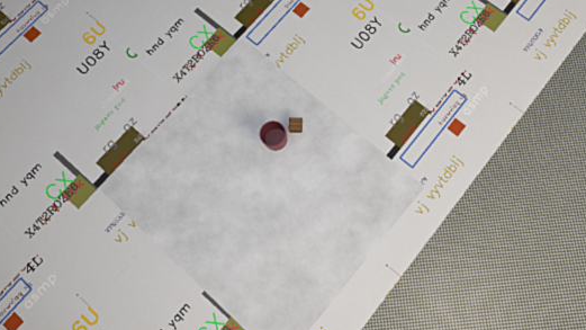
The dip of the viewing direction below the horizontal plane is 80 degrees.
